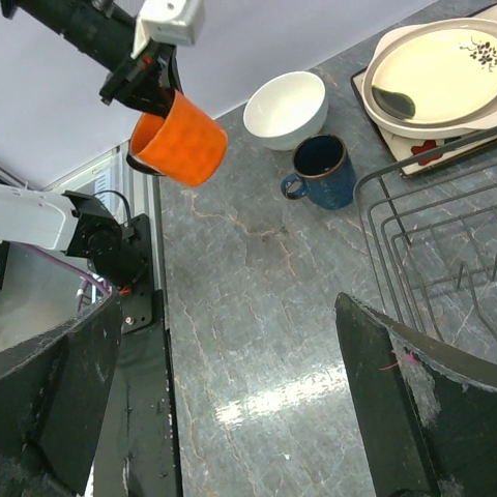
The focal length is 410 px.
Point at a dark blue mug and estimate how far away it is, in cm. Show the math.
Pixel: (324, 175)
Edge pixels: (314, 202), (331, 135)
Span in pixels = √((331 − 314)² + (202 − 135)²) = 69 px
Real span ≈ 8.1 cm
Distance = focal length × real span ÷ span in pixels = 410 × 8.1 ÷ 69 = 48.1 cm
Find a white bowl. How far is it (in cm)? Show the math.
Pixel: (285, 111)
Edge pixels: (253, 134), (324, 85)
Span in pixels = √((324 − 253)² + (134 − 85)²) = 86 px
Real span ≈ 11.4 cm
Distance = focal length × real span ÷ span in pixels = 410 × 11.4 ÷ 86 = 54.3 cm
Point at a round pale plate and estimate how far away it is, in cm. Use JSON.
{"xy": [446, 72], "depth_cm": 49.9}
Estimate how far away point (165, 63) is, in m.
0.391
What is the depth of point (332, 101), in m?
0.603
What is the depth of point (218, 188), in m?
0.625
